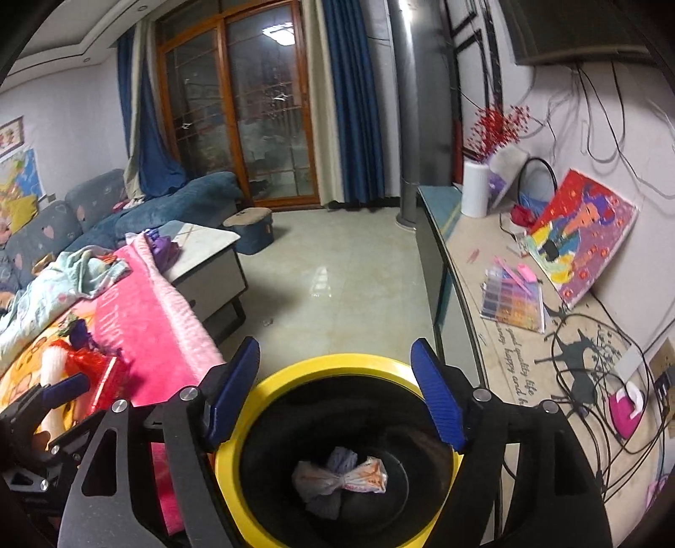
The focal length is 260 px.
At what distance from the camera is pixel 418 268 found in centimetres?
136.6

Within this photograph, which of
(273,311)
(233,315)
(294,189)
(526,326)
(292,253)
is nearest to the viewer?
(526,326)

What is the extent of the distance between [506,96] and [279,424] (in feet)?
4.44

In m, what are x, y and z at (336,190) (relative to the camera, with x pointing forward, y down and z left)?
(2.008, -0.693, -0.009)

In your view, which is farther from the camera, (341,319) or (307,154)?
(307,154)

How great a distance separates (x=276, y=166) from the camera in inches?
91.60

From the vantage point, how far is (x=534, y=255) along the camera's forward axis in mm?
566

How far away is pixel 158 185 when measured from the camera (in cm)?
199.0

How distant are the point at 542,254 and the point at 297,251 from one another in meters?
1.38

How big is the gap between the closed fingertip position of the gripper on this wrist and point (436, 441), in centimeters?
23.9

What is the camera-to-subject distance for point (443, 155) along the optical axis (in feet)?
4.87

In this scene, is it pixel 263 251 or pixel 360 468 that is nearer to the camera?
pixel 360 468

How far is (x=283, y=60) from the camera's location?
168.9cm

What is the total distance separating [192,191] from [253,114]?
98.8cm

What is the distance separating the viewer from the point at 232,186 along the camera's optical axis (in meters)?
2.17

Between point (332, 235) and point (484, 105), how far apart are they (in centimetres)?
130.6

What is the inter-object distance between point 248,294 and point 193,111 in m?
2.18

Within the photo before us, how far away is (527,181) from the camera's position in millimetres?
712

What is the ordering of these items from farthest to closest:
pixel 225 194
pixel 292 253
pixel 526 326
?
pixel 225 194 > pixel 292 253 > pixel 526 326

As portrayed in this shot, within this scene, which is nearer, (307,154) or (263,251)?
(263,251)

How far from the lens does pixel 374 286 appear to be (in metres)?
1.27

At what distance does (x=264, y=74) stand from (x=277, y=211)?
1.38 metres

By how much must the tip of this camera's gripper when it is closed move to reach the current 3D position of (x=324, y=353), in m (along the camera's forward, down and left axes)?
(0.837, 0.258, 0.044)

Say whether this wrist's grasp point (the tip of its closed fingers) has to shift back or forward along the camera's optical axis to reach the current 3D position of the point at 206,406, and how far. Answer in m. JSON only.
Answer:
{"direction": "back", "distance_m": 0.063}

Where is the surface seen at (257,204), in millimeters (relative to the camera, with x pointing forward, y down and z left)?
(2468, -734, 781)

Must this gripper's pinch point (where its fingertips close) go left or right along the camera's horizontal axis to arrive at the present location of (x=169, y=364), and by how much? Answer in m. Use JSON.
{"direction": "left", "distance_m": 0.208}

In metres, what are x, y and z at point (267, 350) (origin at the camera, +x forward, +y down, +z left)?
(1.001, 0.298, 0.277)
